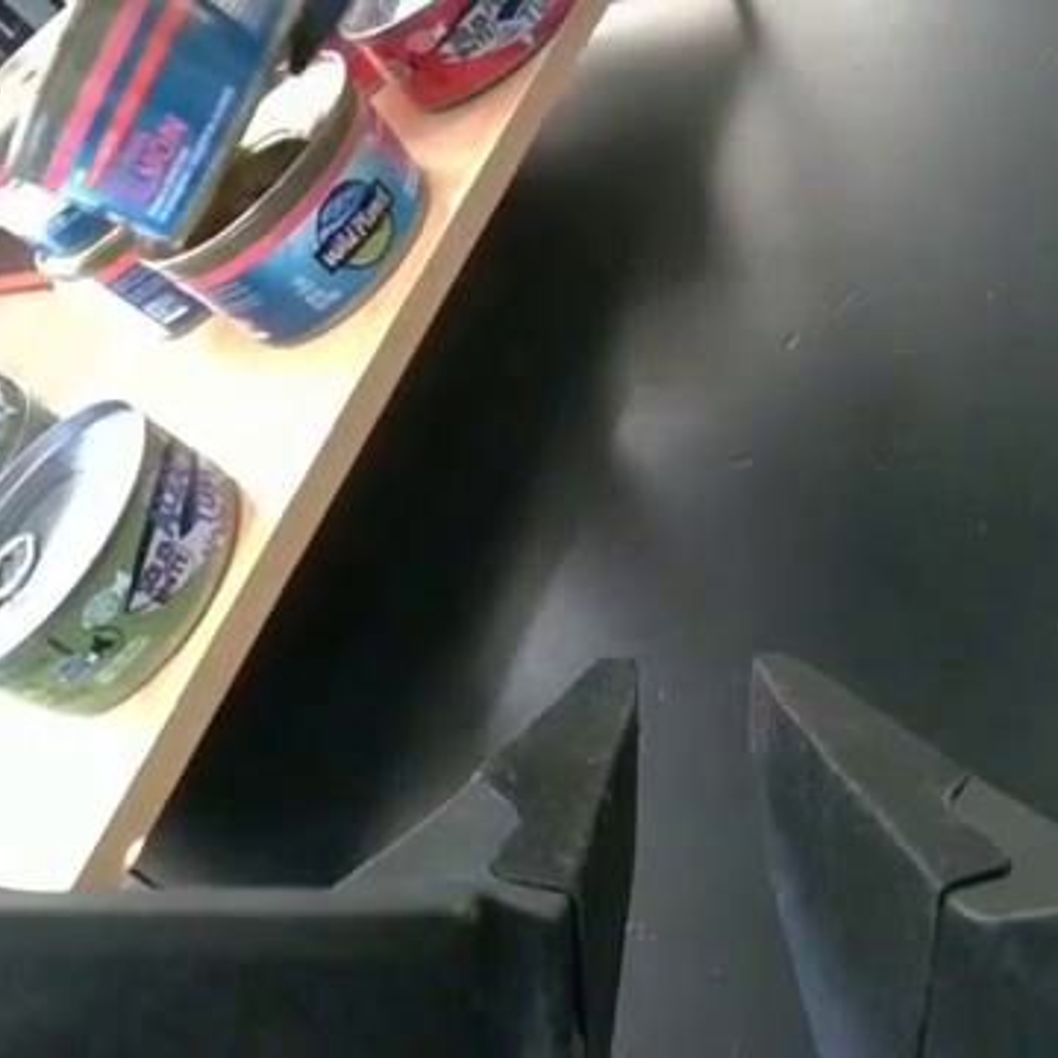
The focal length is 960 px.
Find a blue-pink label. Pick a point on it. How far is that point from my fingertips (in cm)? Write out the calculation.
Where the fingertips would meet: pixel (706, 705), depth ≈ 11.0 cm
Blue-pink label: pixel (312, 265), depth ≈ 27.4 cm
Forward = object depth − fingertip depth = 27.4 − 11.0 = 16.4 cm
Right of the fingertips ≈ -9.8 cm
Down from the fingertips ≈ -9.8 cm
Straight-line distance = √(forward² + right² + down²) = √(16.4² + (-9.8)² + (-9.8)²) = 21.5 cm
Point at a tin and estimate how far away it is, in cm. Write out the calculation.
Pixel: (77, 577)
Edges: (0, 688), (177, 442)
Apparent span = √((177 − 0)² + (688 − 442)²) = 303 px
Real span ≈ 7.4 cm
Distance = focal length × real span ÷ apparent span = 960 × 7.4 ÷ 303 = 23.4 cm
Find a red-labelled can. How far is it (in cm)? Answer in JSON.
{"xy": [471, 48], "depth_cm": 30.7}
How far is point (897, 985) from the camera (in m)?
0.07
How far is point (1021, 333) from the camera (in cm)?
21.3
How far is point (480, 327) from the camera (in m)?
0.33
